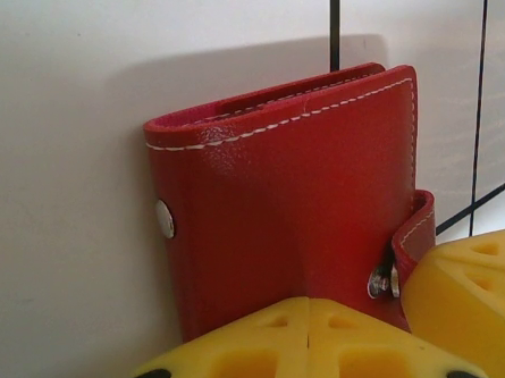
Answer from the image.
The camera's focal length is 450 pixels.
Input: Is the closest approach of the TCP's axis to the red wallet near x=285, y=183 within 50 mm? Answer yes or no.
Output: Yes
